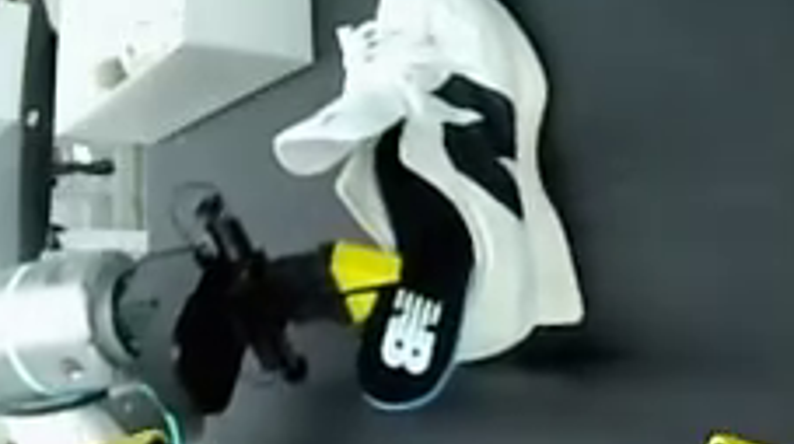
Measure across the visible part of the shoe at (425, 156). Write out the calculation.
Real span ~ 23.4 cm
Edges: (374, 20), (499, 350)
Span in the image = sqrt((499 - 374)**2 + (350 - 20)**2) = 353 px
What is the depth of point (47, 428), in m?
0.466
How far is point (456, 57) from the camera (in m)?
0.473
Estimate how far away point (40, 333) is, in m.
0.442
